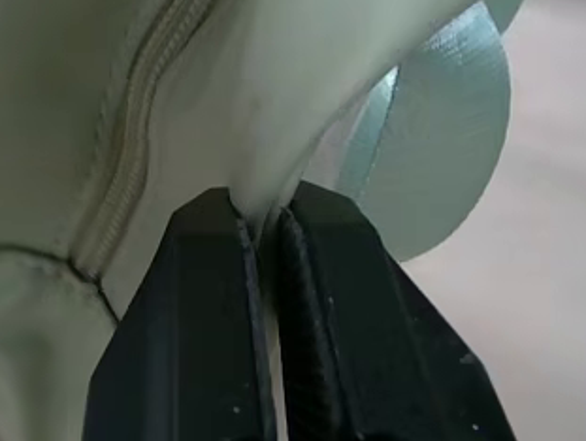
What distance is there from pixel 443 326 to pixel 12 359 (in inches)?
3.96

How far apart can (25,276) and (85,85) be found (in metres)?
0.039

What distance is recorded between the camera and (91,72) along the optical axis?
0.115m

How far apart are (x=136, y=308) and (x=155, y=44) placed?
5.6 centimetres

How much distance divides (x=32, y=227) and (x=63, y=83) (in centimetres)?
2.8

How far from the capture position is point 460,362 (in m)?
0.068

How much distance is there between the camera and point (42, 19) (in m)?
0.107

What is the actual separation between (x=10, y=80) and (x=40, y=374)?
61 millimetres

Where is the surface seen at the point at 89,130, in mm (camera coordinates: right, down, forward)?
(-34, -15, 120)

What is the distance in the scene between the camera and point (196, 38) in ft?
0.359

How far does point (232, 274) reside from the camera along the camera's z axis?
0.234ft

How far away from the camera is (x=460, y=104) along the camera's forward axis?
0.424 feet

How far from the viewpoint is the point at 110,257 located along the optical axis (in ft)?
0.425

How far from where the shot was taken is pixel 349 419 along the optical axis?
6.3 cm

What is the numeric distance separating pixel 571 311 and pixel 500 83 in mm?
151

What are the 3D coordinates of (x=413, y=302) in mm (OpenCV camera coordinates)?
(11, 7, 71)

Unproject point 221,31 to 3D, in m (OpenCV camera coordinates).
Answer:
(-0.010, -0.028, 0.107)

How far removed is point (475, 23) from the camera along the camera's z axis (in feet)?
0.384
